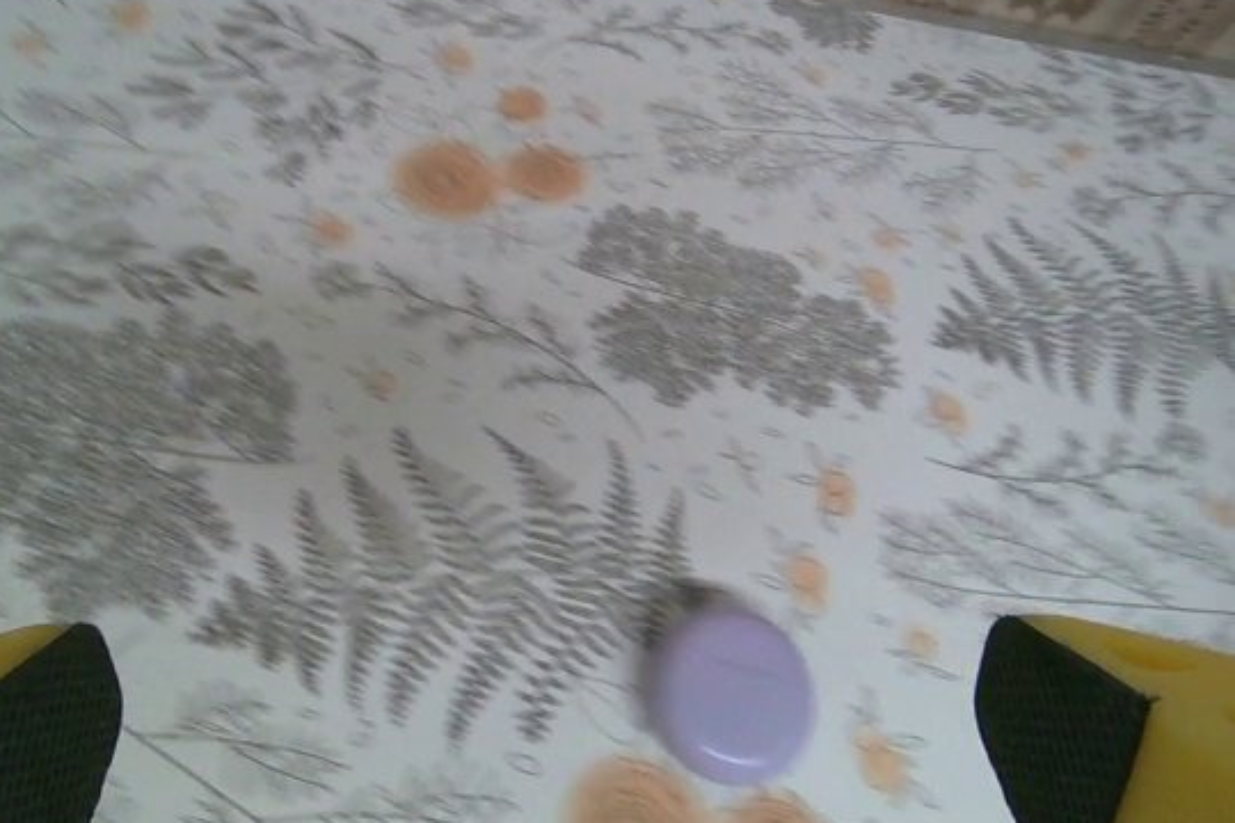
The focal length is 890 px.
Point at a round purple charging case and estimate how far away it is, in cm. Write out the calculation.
Position in the image: (728, 682)
Opposite edges: (660, 643), (800, 747)
Size in the image = sqrt((800 - 660)^2 + (747 - 643)^2) = 174 px
True size: about 4.7 cm
Depth = focal length * true size / size in the image = 890 * 4.7 / 174 = 24.0 cm
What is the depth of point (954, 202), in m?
0.40
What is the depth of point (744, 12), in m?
0.44
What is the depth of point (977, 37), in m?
0.46
